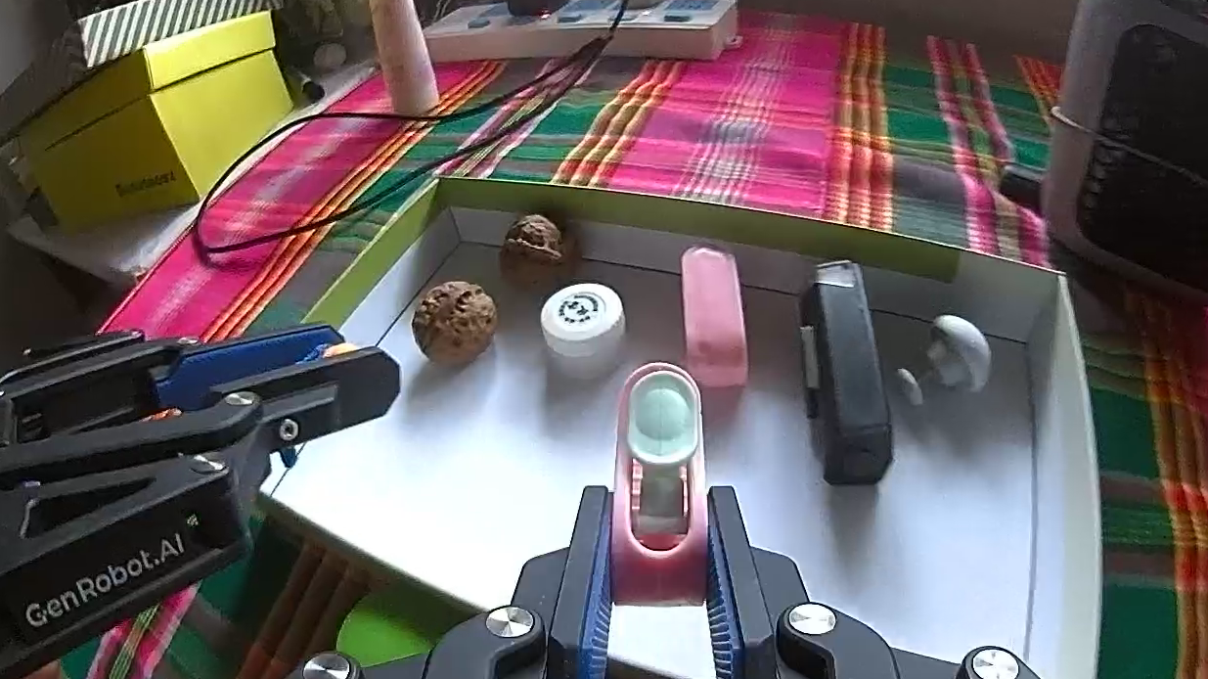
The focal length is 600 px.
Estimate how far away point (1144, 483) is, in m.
0.15
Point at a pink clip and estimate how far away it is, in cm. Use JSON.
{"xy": [657, 499], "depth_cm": 11.3}
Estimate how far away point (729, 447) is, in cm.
17.7
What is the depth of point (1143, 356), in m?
0.18
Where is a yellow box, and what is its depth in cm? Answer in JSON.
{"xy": [153, 155], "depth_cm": 31.4}
